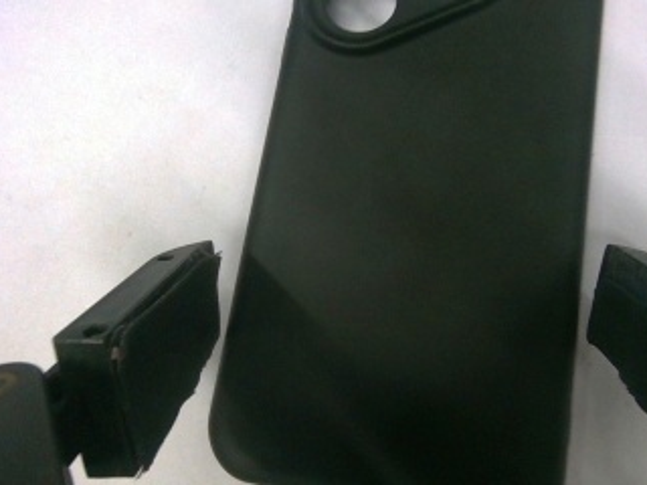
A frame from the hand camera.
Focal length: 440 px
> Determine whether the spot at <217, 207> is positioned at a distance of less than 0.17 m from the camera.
Yes
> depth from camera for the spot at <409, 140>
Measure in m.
0.093 m
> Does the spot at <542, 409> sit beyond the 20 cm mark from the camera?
No
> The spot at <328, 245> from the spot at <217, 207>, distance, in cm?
3.8 cm
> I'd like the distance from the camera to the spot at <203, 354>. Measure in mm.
88 mm
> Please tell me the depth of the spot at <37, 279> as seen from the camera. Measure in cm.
11.9 cm
